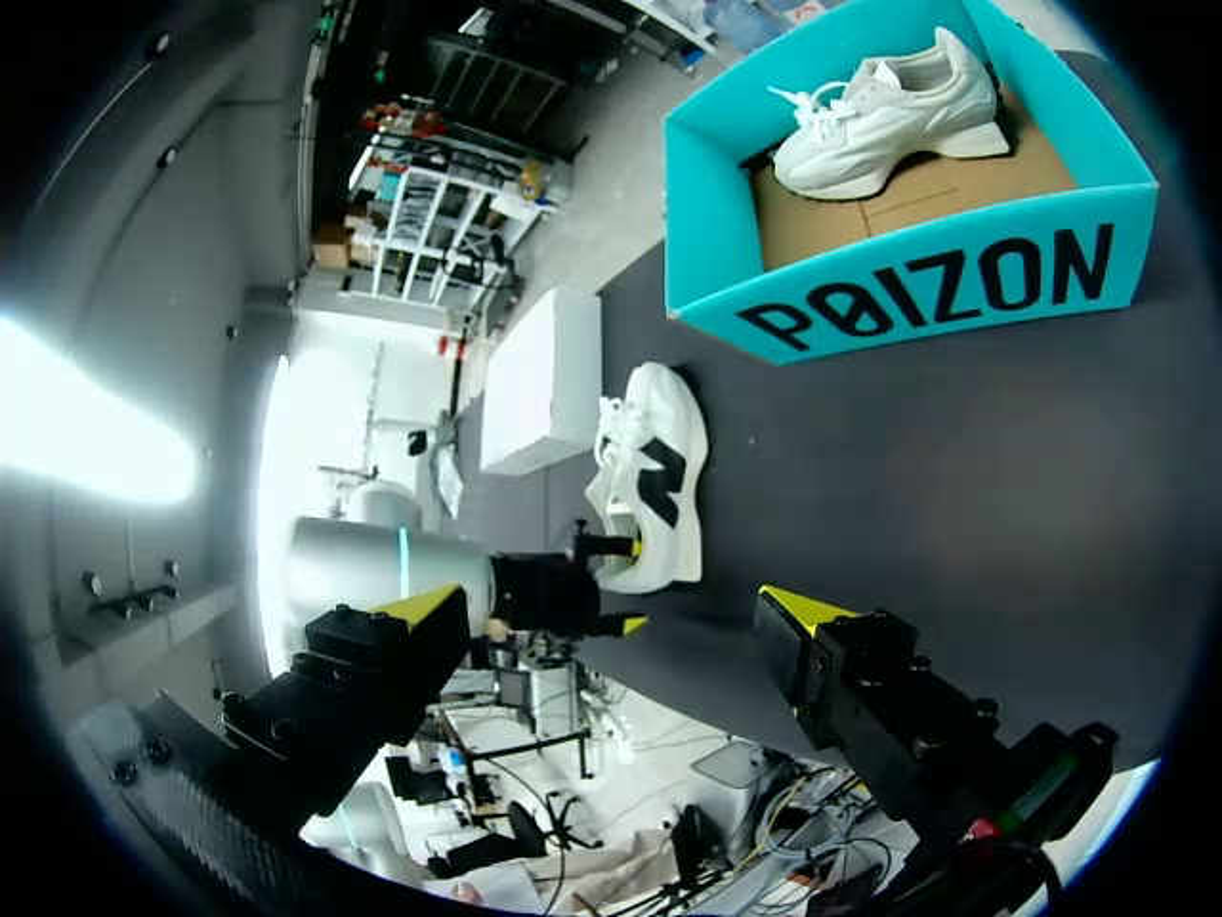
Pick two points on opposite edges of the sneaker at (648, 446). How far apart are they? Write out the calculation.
Physical size ≈ 27.9 cm
Edge pixels: (641, 593), (652, 364)
Size in the image = √((652 - 641)² + (593 - 364)²) = 229 px
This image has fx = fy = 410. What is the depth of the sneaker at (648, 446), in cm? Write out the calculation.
Distance = focal length · physical size / size in the image = 410 · 27.9 / 229 = 50.0 cm
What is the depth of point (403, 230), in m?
3.179
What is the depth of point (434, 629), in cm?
8.6
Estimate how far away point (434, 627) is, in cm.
8.6
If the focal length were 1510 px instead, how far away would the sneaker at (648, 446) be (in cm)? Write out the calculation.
Distance = focal length · physical size / size in the image = 1510 · 27.9 / 229 = 184.0 cm
